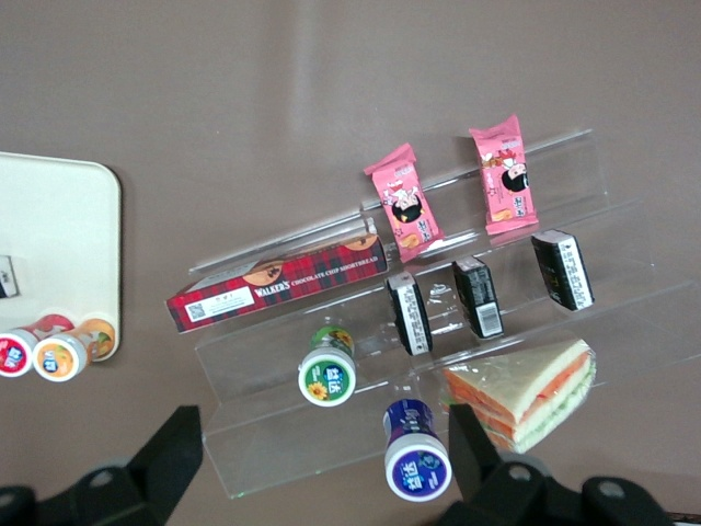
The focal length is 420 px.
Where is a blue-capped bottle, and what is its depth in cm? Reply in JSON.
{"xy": [415, 454], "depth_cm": 34.5}
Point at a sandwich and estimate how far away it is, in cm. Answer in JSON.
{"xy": [526, 390], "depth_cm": 33.0}
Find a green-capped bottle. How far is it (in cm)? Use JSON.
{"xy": [326, 374], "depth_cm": 40.4}
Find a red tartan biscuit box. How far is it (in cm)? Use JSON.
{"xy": [276, 287], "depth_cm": 44.7}
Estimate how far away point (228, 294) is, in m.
0.451
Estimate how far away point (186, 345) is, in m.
0.578
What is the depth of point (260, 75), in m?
0.513
